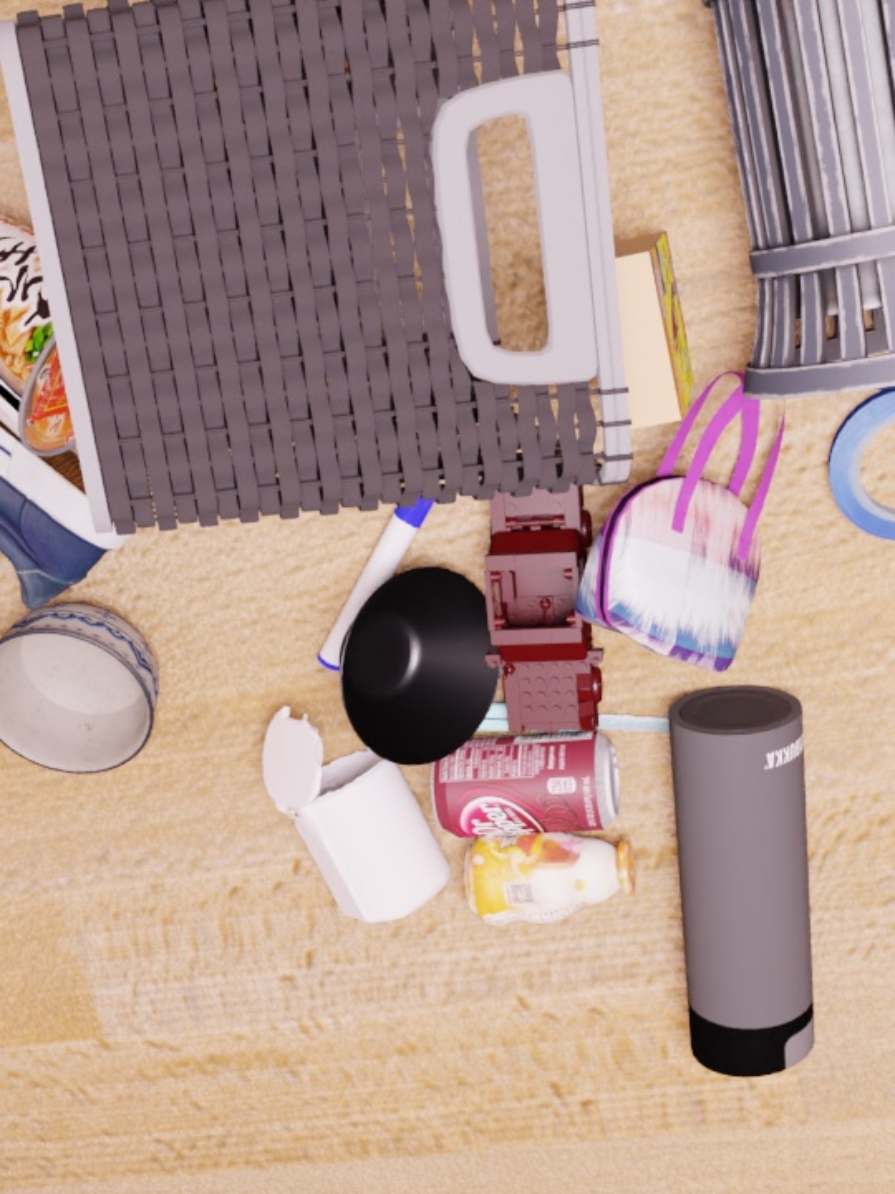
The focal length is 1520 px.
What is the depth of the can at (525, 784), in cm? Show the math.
Edge pixels: (432, 790), (619, 779)
Actual span ≈ 12.0 cm
Apparent span = √((619 - 432)² + (790 - 779)²) = 187 px
Distance from the camera = focal length × actual span / apparent span = 1520 × 12.0 / 187 = 97.5 cm
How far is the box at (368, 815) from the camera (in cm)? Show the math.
Edge pixels: (284, 707), (414, 912)
Actual span ≈ 15.8 cm
Apparent span = √((414 - 284)² + (912 - 707)²) = 243 px
Distance from the camera = focal length × actual span / apparent span = 1520 × 15.8 / 243 = 98.8 cm
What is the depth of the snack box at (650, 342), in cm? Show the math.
Edge pixels: (643, 233), (665, 425)
Actual span ≈ 10.7 cm
Apparent span = √((665 - 643)² + (425 - 233)²) = 193 px
Distance from the camera = focal length × actual span / apparent span = 1520 × 10.7 / 193 = 84.3 cm
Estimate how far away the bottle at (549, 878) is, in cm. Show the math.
Edge pixels: (464, 878), (634, 878)
Actual span ≈ 11.1 cm
Apparent span = 634 - 464 = 170 px
Distance from the camera = focal length × actual span / apparent span = 1520 × 11.1 / 170 = 99.2 cm
